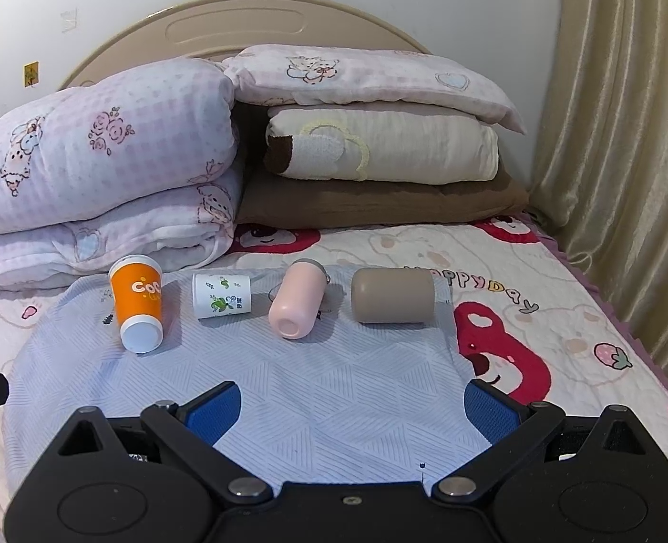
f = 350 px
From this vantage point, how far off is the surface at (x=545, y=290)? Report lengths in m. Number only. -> 0.605
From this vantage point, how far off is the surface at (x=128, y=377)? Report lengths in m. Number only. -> 0.392
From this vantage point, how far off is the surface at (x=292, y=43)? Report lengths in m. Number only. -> 0.862
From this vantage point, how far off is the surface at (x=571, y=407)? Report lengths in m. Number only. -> 0.388
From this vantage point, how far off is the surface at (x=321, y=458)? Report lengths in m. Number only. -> 0.325
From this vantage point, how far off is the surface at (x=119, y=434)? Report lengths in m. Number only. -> 0.075
